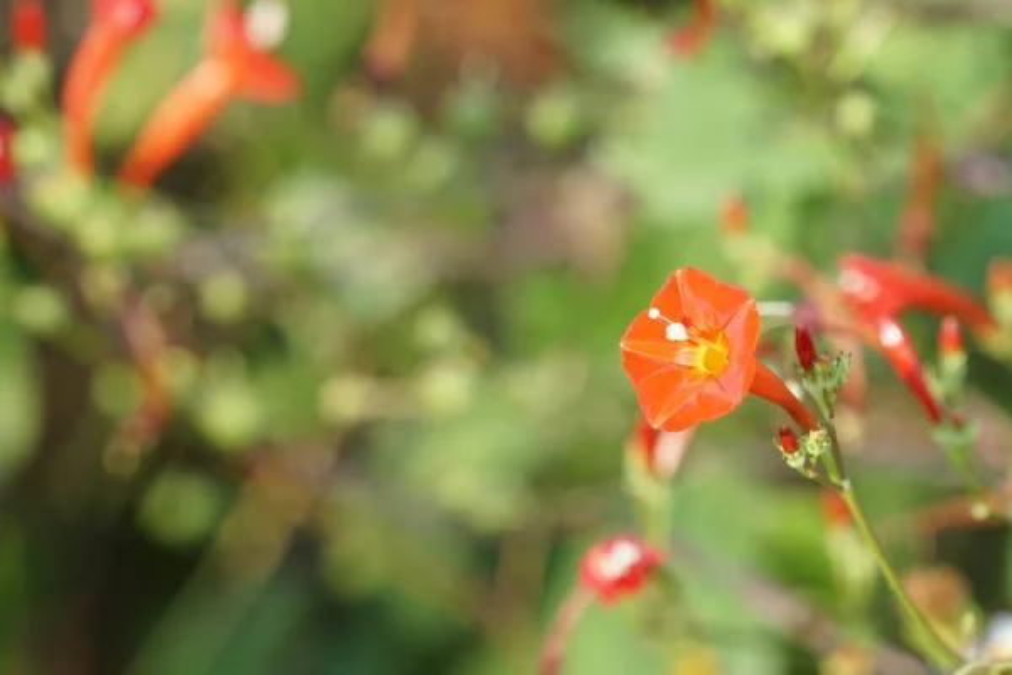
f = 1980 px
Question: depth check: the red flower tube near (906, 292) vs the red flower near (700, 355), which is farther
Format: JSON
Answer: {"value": "red flower tube"}

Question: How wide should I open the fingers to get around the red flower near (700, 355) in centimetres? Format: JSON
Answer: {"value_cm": 2.0}

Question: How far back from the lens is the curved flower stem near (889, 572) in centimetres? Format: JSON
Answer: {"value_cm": 23.7}

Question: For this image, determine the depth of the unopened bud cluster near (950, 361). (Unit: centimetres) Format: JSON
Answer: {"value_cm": 26.2}

